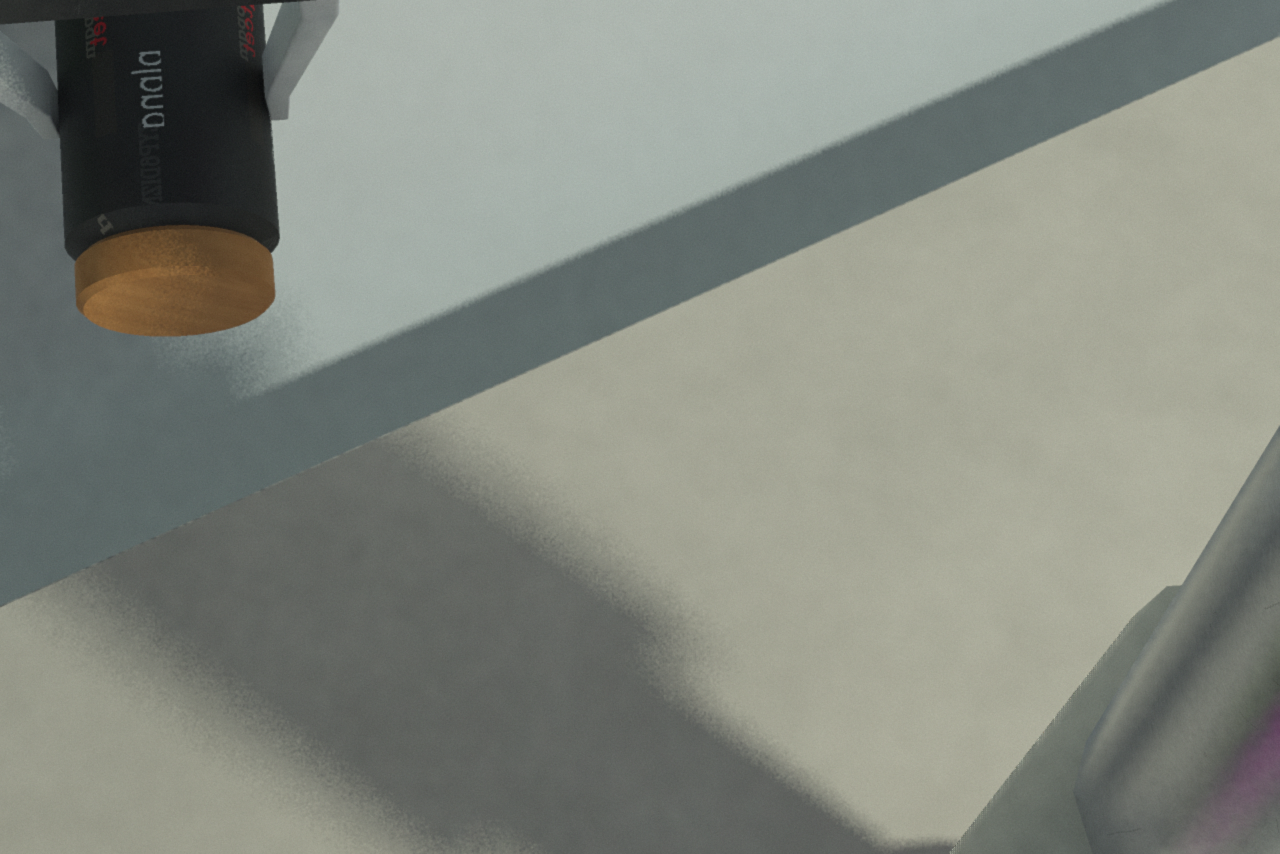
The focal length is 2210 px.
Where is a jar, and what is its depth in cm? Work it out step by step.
Pixel: (168, 169)
Endpoints: (62, 181), (274, 166)
Apparent size = sqrt((274 - 62)^2 + (181 - 166)^2) = 213 px
Real size: about 6.1 cm
Depth = focal length * real size / apparent size = 2210 * 6.1 / 213 = 63.3 cm
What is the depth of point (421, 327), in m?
0.976
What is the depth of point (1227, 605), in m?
0.427
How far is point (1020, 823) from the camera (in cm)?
53.7
